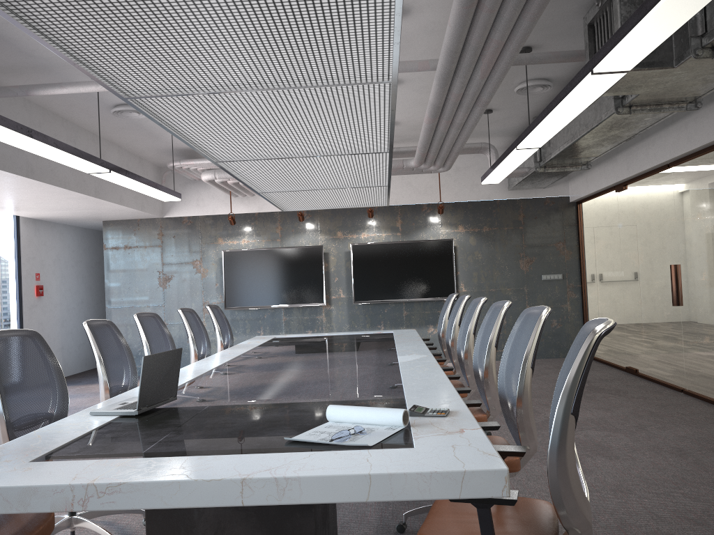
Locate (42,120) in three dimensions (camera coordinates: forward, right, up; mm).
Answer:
(6540, -3323, 1560)

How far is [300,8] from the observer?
220cm

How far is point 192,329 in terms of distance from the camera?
19.5 ft

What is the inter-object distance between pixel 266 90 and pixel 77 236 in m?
9.13

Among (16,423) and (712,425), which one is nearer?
(16,423)

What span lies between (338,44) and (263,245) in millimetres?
7531

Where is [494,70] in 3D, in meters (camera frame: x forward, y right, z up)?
(4.50, 1.00, 1.43)

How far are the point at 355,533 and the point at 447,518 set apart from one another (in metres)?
1.18

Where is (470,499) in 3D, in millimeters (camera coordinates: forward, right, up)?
(1931, 354, -724)

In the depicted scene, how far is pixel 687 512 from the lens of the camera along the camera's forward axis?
3.35 meters

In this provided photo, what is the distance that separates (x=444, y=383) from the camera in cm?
341

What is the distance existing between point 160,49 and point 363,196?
4610 mm

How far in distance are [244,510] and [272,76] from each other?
6.22 feet

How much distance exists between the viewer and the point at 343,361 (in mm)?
4598

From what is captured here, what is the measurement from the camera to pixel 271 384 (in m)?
3.68

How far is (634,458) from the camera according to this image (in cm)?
435

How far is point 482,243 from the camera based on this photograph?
9.78 m

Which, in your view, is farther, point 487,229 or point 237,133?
point 487,229

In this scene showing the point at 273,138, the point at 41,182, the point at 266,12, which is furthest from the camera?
the point at 41,182

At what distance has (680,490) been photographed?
369 centimetres

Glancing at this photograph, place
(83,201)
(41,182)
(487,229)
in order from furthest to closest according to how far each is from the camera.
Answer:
(487,229), (83,201), (41,182)

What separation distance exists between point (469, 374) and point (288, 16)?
3321mm
